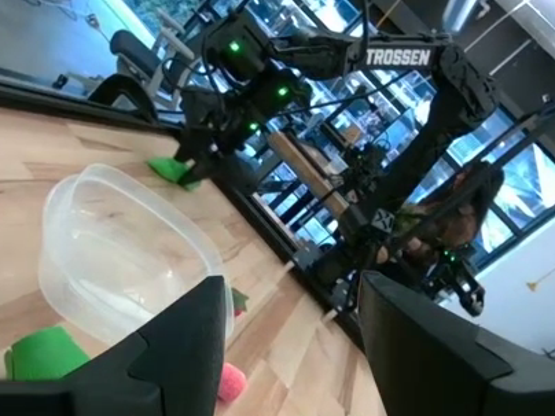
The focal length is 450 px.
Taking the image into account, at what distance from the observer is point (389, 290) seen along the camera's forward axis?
0.094 metres

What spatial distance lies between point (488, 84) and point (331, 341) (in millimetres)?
431

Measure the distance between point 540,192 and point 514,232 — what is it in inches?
17.29

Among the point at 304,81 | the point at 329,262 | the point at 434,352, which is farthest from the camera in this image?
the point at 329,262

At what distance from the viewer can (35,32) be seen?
124.72 inches

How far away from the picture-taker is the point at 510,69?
13.748 feet

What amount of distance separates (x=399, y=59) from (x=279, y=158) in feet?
5.302

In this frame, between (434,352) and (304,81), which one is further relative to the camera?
(304,81)

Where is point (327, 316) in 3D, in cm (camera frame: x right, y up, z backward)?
(8.1, -18.0, -74.0)

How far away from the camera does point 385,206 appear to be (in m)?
0.729

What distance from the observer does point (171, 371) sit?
61 mm

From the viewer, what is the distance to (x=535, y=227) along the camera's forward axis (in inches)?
172.82

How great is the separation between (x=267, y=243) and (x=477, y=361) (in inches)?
28.22

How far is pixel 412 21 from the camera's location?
14.020ft

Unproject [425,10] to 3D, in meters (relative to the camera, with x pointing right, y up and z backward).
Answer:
(1.362, 1.837, -4.245)

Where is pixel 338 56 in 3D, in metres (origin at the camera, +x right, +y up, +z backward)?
(0.075, 0.189, -0.566)

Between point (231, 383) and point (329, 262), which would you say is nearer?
point (231, 383)

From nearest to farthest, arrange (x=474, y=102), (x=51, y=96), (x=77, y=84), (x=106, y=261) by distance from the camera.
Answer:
(x=106, y=261)
(x=51, y=96)
(x=474, y=102)
(x=77, y=84)

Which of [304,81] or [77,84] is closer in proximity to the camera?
[304,81]

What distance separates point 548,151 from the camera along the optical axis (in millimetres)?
4325

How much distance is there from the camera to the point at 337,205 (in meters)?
1.998

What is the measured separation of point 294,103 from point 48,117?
31.0 centimetres

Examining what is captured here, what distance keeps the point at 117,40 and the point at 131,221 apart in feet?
9.116
